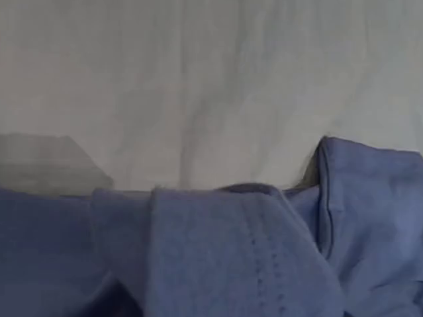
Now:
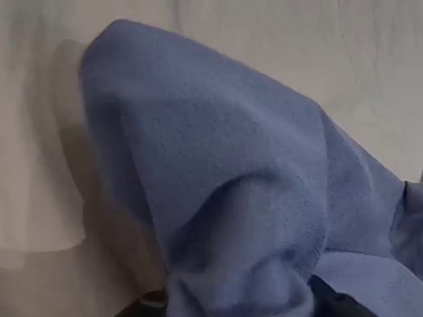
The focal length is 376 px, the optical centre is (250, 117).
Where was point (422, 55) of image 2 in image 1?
[327, 30]
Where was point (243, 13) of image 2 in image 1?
[50, 62]
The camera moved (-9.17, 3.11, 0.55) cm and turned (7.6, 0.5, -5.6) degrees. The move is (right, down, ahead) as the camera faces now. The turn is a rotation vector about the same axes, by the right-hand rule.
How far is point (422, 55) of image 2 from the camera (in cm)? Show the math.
Same point in image 1: (327, 30)
Lens distortion: too large to triangulate
Depth ≈ 33.4 cm
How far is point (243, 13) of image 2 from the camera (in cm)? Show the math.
Same point in image 1: (50, 62)
Lens distortion: too large to triangulate
Depth ≈ 15.8 cm
